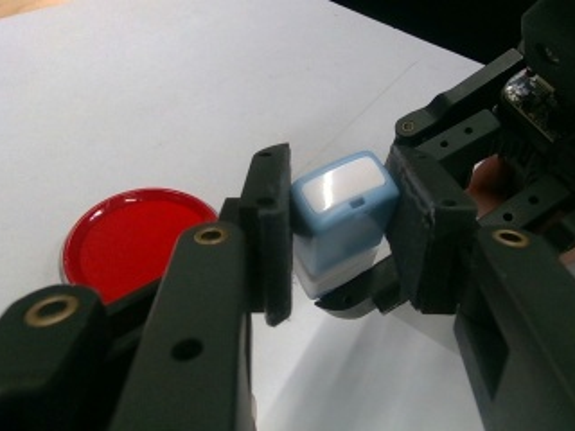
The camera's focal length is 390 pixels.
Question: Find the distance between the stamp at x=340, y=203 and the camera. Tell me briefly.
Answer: Relative to the camera, the stamp at x=340, y=203 sits at a depth of 9.7cm.

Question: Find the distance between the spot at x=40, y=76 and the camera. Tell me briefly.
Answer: Relative to the camera, the spot at x=40, y=76 sits at a depth of 30.2cm.

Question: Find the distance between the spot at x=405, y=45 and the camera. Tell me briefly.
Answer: Relative to the camera, the spot at x=405, y=45 sits at a depth of 42.5cm.

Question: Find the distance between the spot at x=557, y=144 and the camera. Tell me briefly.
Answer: Relative to the camera, the spot at x=557, y=144 sits at a depth of 11.9cm.

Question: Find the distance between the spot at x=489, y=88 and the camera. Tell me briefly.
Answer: Relative to the camera, the spot at x=489, y=88 sits at a depth of 14.2cm.

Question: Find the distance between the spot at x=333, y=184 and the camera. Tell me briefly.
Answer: Relative to the camera, the spot at x=333, y=184 sits at a depth of 9.9cm.

